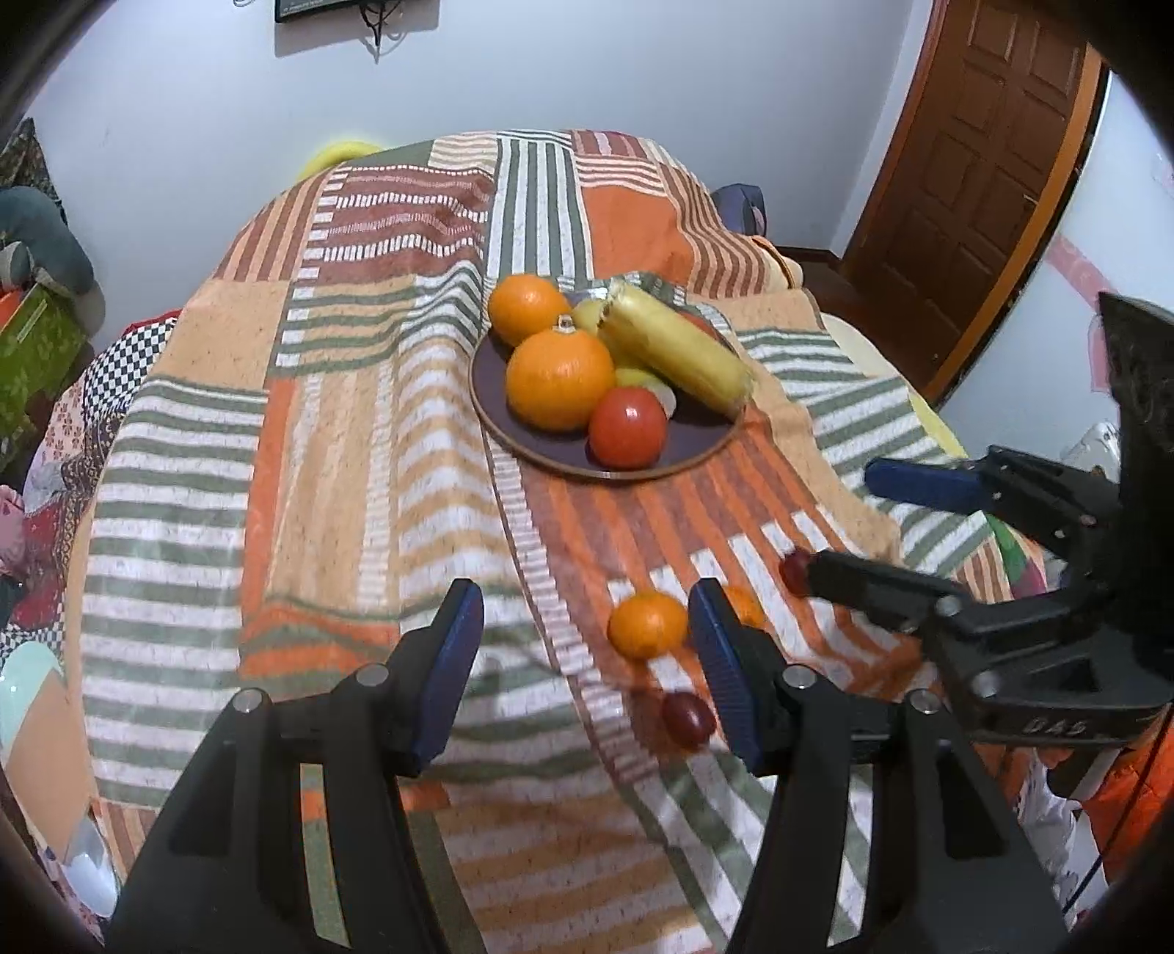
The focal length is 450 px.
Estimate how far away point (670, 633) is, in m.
0.184
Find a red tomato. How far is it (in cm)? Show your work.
Pixel: (629, 425)
Endpoints: (628, 387), (628, 469)
Span in the image = 469 − 387 = 82 px
Real span ≈ 4.6 cm
Depth = focal length × real span / span in the image = 450 × 4.6 / 82 = 25.2 cm
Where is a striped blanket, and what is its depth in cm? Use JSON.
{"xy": [299, 485], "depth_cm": 23.3}
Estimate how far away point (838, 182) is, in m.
1.507
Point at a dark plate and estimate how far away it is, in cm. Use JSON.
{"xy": [698, 432], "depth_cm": 28.3}
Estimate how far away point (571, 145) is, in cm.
51.5
